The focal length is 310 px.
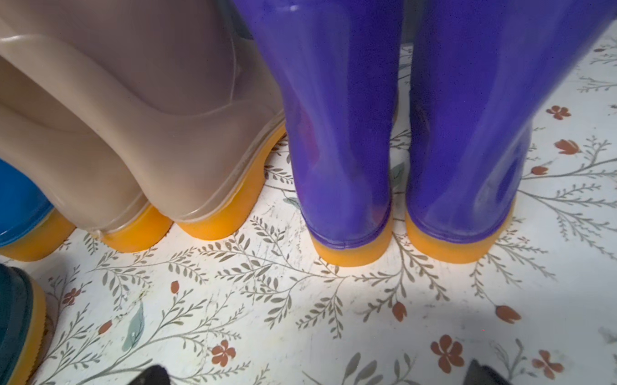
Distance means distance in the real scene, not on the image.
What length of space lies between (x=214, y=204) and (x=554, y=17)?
196mm

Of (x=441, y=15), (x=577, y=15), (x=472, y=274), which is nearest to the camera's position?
(x=577, y=15)

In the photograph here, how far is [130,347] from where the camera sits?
19.7 cm

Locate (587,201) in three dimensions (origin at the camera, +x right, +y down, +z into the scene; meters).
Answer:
(0.182, 0.006, 0.192)

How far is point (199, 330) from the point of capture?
19.4cm

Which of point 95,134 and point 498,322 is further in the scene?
point 95,134

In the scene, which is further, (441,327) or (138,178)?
(138,178)

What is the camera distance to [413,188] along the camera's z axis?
170 millimetres

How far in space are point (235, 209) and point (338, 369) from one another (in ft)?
0.417

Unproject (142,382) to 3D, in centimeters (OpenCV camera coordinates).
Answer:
(-4.6, 4.9, 8.4)

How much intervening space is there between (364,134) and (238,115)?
12.8 cm

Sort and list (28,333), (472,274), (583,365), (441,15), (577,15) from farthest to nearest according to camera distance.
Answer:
1. (28,333)
2. (472,274)
3. (583,365)
4. (441,15)
5. (577,15)

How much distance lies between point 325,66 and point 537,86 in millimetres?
67

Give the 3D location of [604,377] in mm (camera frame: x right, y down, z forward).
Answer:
(139, 81, 133)

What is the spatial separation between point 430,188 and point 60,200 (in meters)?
0.228

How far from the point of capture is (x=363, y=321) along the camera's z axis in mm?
174

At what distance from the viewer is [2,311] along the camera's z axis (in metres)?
0.201

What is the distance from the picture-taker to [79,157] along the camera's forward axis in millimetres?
198

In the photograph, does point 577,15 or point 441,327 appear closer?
point 577,15

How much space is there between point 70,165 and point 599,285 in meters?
0.314

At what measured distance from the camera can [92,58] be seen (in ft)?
0.470

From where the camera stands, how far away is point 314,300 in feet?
0.624

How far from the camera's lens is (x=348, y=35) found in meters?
0.097
